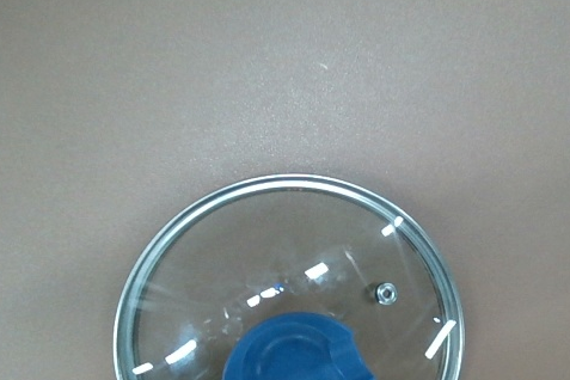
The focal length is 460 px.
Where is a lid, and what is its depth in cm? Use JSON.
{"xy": [288, 323], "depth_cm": 18.1}
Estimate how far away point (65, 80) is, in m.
0.204
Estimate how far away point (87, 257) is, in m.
0.217
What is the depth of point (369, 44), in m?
0.217
